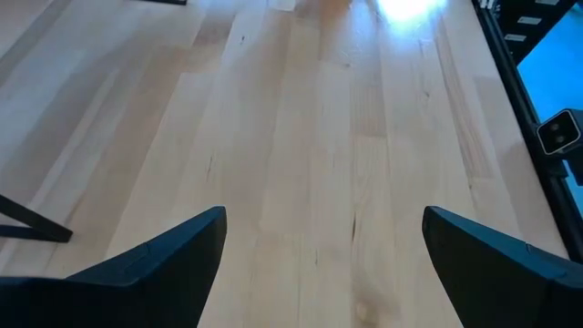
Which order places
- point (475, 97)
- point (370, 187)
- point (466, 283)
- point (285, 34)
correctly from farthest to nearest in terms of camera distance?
point (285, 34)
point (475, 97)
point (370, 187)
point (466, 283)

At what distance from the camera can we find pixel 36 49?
407mm

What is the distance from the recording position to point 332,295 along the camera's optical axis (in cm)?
27.4

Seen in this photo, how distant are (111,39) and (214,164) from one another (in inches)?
10.69

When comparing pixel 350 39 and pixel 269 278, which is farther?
pixel 350 39

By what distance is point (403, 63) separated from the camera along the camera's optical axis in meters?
0.444

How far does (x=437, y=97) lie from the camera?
41.2 centimetres

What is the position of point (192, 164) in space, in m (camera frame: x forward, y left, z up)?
(0.332, 0.115, 0.003)

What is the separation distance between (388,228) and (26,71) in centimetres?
49.6

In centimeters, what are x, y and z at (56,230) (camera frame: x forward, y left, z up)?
(27.0, 22.0, -5.8)

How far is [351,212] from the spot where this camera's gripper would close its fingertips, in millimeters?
215

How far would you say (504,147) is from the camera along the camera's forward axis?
0.378 metres

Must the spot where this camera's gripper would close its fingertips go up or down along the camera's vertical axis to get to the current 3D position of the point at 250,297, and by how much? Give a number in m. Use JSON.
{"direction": "down", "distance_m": 0.100}

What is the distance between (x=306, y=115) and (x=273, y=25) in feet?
0.615

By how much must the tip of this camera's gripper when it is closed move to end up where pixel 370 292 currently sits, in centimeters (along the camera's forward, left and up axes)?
(16.8, -6.2, -10.0)

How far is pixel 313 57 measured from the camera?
1.431 feet

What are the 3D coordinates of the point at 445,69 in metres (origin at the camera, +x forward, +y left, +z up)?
(0.444, -0.230, 0.148)

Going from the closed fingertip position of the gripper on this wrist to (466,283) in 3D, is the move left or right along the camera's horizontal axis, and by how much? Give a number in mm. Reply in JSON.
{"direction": "right", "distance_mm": 38}

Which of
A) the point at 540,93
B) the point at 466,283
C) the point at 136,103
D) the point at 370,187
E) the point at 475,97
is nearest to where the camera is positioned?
the point at 466,283

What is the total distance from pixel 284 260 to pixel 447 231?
217 mm

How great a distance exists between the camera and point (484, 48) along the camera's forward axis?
479 mm

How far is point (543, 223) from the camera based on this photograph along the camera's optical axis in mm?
326

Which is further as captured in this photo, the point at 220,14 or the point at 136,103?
the point at 220,14

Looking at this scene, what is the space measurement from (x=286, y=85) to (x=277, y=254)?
0.229 m

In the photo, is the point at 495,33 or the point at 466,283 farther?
the point at 495,33

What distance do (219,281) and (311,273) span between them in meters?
0.087

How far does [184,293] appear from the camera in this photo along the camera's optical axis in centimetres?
7.7
